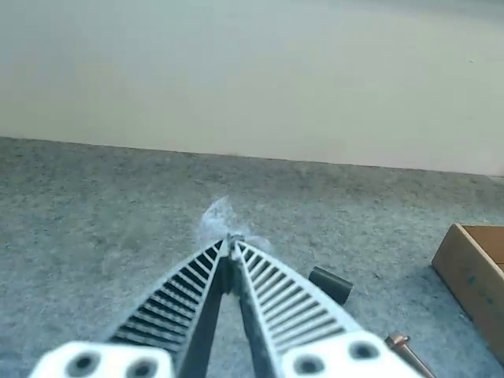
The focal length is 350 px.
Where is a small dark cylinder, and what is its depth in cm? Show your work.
Position in the image: (333, 285)
Edge pixels: (310, 275), (348, 295)
Span in pixels = √((348 - 310)² + (295 - 275)²) = 43 px
Real span ≈ 3.4 cm
Depth = focal length · real span / span in pixels = 350 · 3.4 / 43 = 27.7 cm
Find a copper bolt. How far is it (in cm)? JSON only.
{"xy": [396, 342], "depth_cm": 25.1}
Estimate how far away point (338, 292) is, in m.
0.289
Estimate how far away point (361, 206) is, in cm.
42.1
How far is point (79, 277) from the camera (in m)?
0.283
